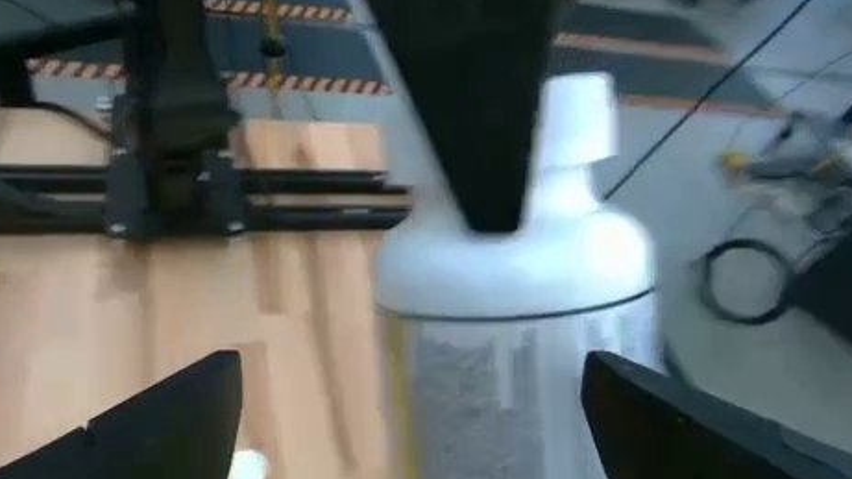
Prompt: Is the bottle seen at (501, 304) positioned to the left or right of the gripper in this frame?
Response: right

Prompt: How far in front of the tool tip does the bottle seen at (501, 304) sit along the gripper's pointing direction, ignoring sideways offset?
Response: 0.4 inches

